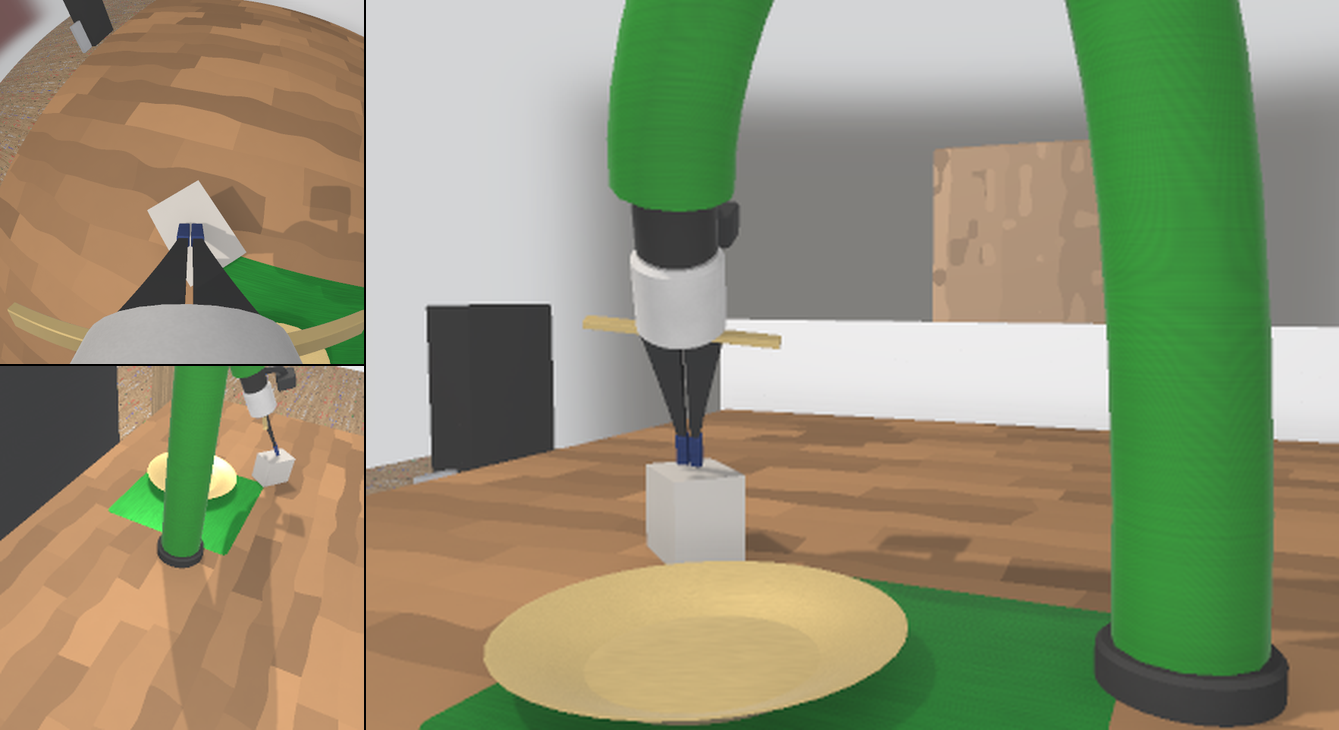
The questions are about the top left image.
Does the block at (196,212) lie farther from the camera than the spot at (32,196)? Answer yes or no.

no

how far is the spot at (32,196) from the block at (196,212) in real life
(Unit: m)

0.285 metres

Give me the depth of the spot at (147,63). (Unit: m)

0.362 metres

What is the distance between the camera and the spot at (66,353) (m)?

0.179 metres

What's the z-distance of the spot at (109,276) from the camera (m)?

0.219 metres

Is the gap between the camera and the spot at (109,252) smaller than 0.4 metres? Answer yes or no.

yes

